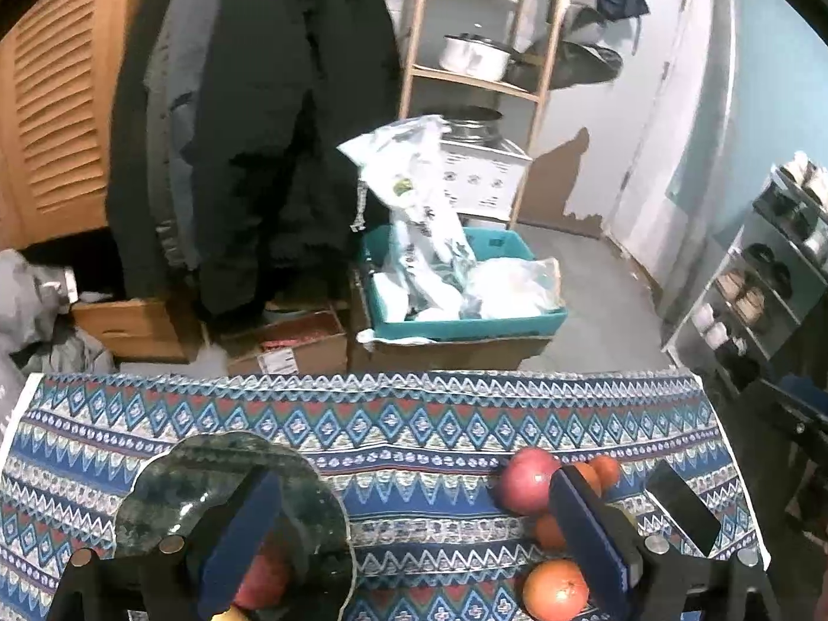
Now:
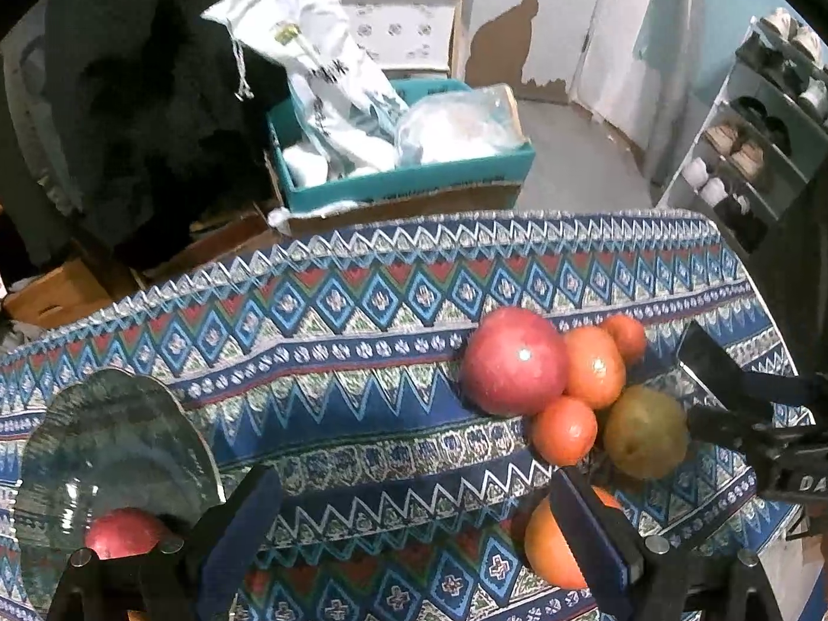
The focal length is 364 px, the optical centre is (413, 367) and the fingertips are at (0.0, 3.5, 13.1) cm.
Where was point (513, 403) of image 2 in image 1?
[527, 506]
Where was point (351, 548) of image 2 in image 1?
[419, 580]
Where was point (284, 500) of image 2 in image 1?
[378, 545]
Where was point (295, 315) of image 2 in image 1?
[395, 429]
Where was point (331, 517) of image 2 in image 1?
[408, 559]
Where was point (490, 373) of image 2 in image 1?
[517, 487]
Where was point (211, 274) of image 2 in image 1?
[330, 381]
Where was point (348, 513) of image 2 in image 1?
[419, 559]
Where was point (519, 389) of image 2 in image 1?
[531, 499]
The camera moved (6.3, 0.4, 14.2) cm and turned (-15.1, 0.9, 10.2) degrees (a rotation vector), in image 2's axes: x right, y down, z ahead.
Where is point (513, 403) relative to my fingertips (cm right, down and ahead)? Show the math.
Same point in image 1: (527, 506)
Lens distortion: too large to triangulate
Estimated depth ≈ 21.1 cm
Right of the camera ≈ 6.0 cm
Down from the camera ≈ 2.1 cm
From the fingertips = (right, down, depth) − fingertips = (6.0, 2.1, 21.1) − (0.0, 3.5, 13.1) = (6.0, -1.4, 8.0) cm
Between the fingers? no
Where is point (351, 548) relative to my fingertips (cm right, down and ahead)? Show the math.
Same point in image 1: (419, 580)
Lens distortion: too large to triangulate
Estimated depth ≈ 19.0 cm
Right of the camera ≈ -3.6 cm
Down from the camera ≈ 10.5 cm
From the fingertips = (right, down, depth) − fingertips = (-3.6, 10.5, 19.0) − (0.0, 3.5, 13.1) = (-3.6, 7.0, 5.9) cm
Between the fingers? no
